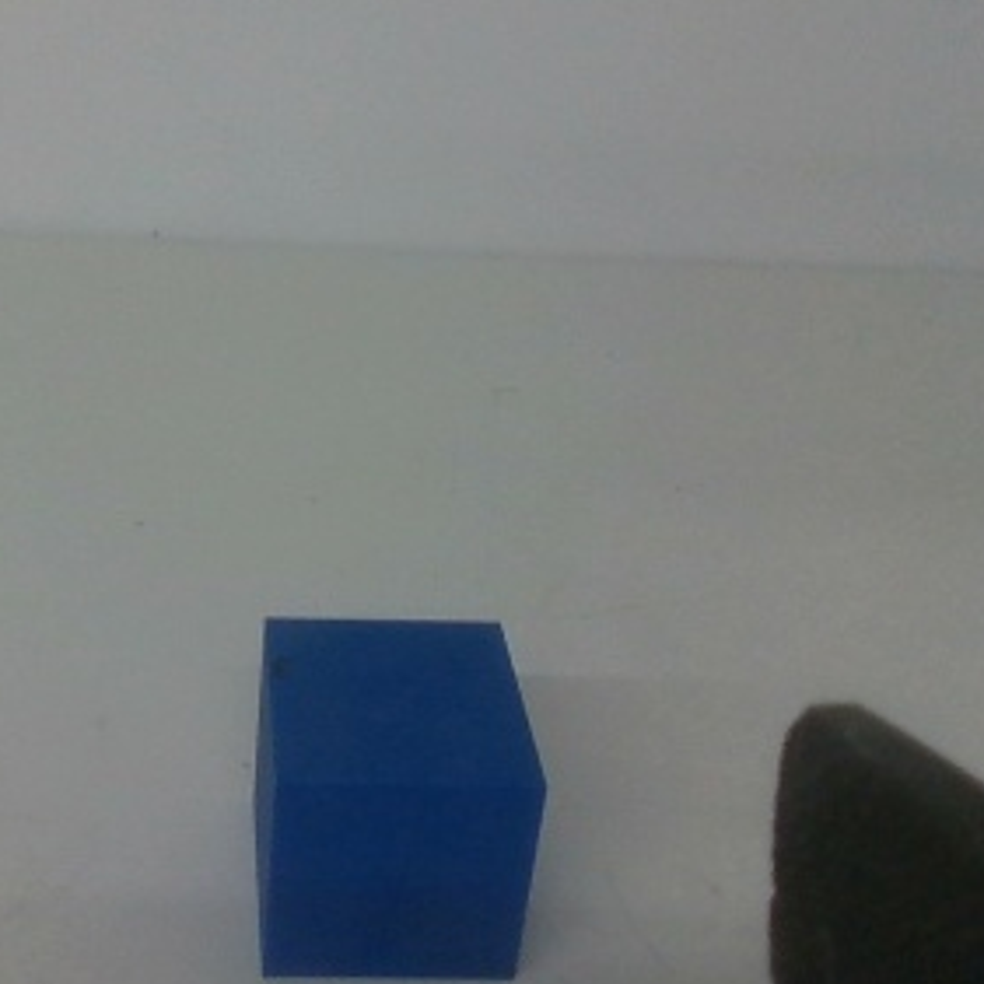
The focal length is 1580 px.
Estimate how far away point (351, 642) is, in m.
0.323
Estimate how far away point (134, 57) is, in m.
0.608
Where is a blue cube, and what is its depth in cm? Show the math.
Location: (400, 772)
Edges: (400, 621), (400, 975)
Apparent size = 975 - 621 = 354 px
Actual size ≈ 6.9 cm
Depth = focal length × actual size / apparent size = 1580 × 6.9 / 354 = 30.8 cm
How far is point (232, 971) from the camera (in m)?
0.316
